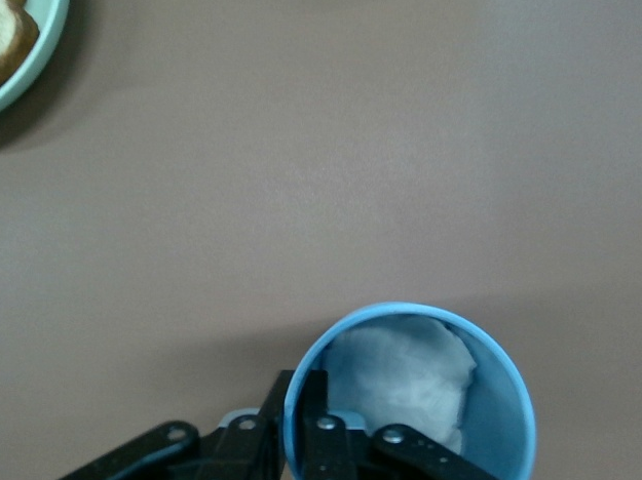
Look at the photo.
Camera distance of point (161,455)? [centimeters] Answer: Approximately 10.2 cm.
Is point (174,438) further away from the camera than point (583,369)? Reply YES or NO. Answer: NO
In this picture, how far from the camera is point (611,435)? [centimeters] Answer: 21.5 cm, roughly.
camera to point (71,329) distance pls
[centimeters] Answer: It's roughly 23.3 cm from the lens.
